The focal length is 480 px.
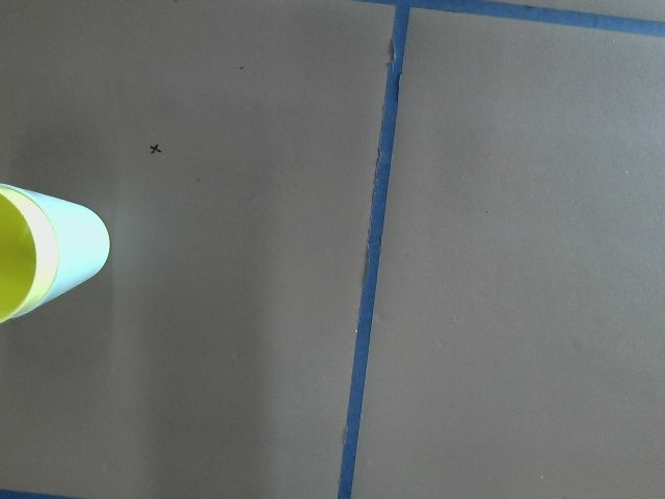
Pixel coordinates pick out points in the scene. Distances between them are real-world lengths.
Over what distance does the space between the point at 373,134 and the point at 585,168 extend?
0.512ft

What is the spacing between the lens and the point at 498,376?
0.358m

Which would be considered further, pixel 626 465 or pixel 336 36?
pixel 626 465

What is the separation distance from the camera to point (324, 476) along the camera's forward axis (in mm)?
362

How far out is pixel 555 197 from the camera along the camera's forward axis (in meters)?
0.350

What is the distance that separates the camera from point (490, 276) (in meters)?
0.353

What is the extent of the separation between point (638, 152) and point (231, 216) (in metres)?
0.299

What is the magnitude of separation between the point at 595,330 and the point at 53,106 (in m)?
0.427

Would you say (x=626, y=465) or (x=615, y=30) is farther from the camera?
(x=626, y=465)

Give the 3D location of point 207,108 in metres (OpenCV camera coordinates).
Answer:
(-0.090, -0.100, 0.344)

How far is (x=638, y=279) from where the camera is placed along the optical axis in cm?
35.4

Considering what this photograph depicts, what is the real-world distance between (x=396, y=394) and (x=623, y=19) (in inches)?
12.47

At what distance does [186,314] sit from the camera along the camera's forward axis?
1.160 ft

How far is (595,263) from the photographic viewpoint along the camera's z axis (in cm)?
35.3

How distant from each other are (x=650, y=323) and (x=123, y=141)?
0.409 metres

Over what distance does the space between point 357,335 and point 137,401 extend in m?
0.171

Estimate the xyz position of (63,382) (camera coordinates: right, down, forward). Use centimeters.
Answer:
(-20.0, 10.0, 35.6)

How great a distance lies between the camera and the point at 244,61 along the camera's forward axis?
34.1cm

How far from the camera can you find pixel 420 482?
36.3 centimetres

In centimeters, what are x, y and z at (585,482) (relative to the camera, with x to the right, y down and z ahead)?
(19.2, 17.9, 36.4)
